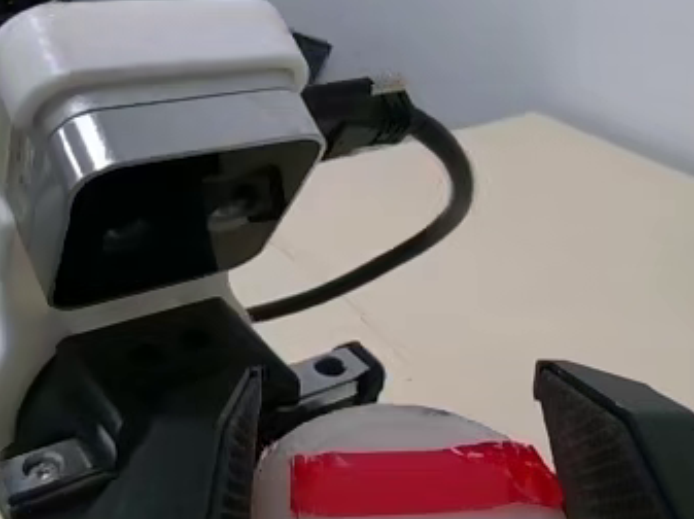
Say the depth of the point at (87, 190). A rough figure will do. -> Roughly 4 inches
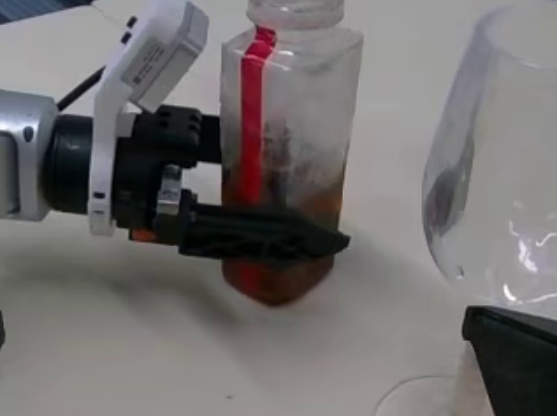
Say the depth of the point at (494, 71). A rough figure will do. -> Roughly 8 inches
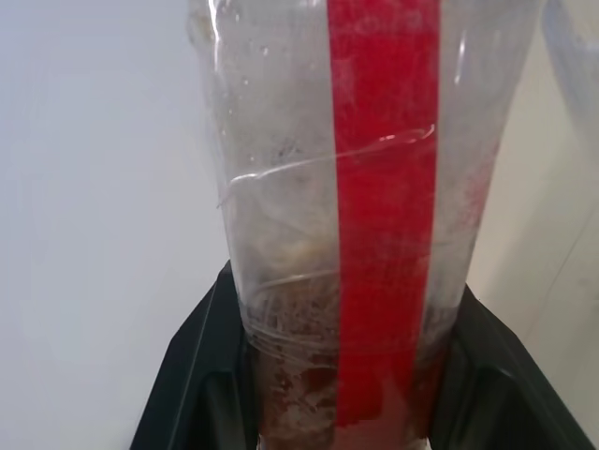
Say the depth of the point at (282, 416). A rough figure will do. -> Roughly 3 inches
